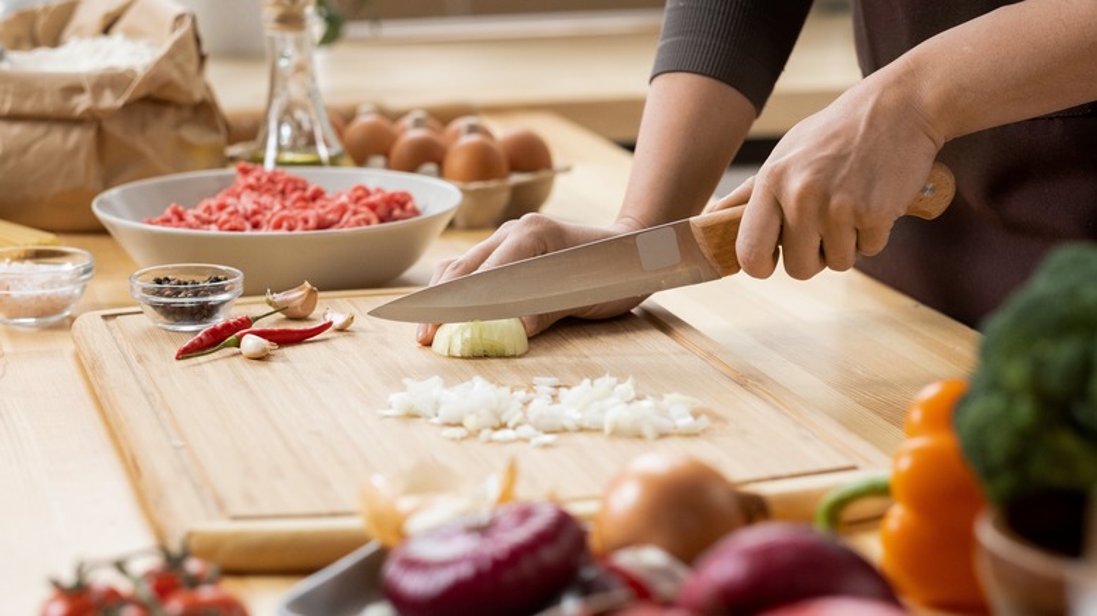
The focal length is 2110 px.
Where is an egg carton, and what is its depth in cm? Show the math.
Location: (504, 199)
Edges: (450, 222), (570, 168)
Span in the image = √((570 - 450)² + (222 - 168)²) = 132 px
True span ≈ 9.7 cm
Depth = focal length · true span / span in the image = 2110 · 9.7 / 132 = 155.1 cm
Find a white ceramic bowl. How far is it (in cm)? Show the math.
Location: (280, 246)
Edges: (100, 221), (440, 232)
Span in the image = √((440 - 100)² + (232 - 221)²) = 340 px
True span ≈ 21.5 cm
Depth = focal length · true span / span in the image = 2110 · 21.5 / 340 = 133.4 cm
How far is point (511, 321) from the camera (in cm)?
118.7
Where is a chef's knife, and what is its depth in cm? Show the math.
Location: (611, 269)
Edges: (374, 315), (952, 189)
Span in the image = √((952 - 374)² + (315 - 189)²) = 592 px
True span ≈ 33.2 cm
Depth = focal length · true span / span in the image = 2110 · 33.2 / 592 = 118.3 cm
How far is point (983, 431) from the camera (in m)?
0.781
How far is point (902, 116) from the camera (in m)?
1.119
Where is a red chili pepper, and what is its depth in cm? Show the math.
Location: (267, 336)
Edges: (179, 357), (331, 325)
Span in the image = √((331 - 179)² + (357 - 325)²) = 155 px
True span ≈ 8.8 cm
Depth = focal length · true span / span in the image = 2110 · 8.8 / 155 = 119.8 cm
